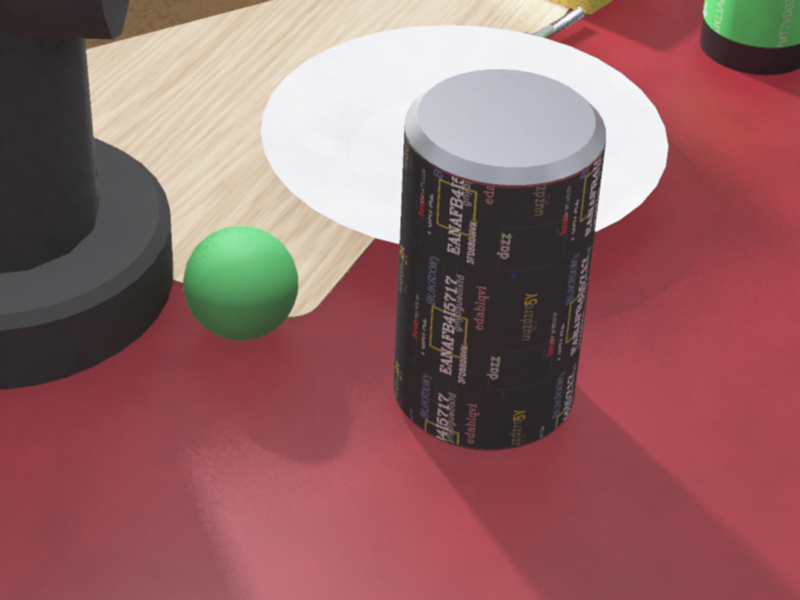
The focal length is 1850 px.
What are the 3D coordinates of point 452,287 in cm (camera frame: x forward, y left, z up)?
(60.7, -1.7, 0.4)

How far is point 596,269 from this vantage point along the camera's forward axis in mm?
737

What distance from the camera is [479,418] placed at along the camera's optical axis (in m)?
0.638

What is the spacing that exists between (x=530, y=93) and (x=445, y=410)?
11.4cm

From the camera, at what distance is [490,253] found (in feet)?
1.946

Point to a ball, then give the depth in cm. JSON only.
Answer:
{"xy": [240, 283], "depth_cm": 66.5}

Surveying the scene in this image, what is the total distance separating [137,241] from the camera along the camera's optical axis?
2.236 feet

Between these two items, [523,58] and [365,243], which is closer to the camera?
[365,243]

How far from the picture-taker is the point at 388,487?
637mm

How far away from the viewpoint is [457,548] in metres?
0.616

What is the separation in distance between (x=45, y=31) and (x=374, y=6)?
0.310 meters

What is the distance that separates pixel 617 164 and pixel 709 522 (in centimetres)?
19.6

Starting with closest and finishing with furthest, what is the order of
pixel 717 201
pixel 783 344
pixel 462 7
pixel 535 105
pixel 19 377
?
pixel 535 105 → pixel 19 377 → pixel 783 344 → pixel 717 201 → pixel 462 7

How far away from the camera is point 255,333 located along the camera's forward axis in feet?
2.223

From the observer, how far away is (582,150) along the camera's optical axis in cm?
58.6

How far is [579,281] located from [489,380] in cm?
4.6

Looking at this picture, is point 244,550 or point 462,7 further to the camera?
point 462,7

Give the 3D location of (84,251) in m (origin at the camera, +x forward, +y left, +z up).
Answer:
(0.676, 0.116, 0.018)
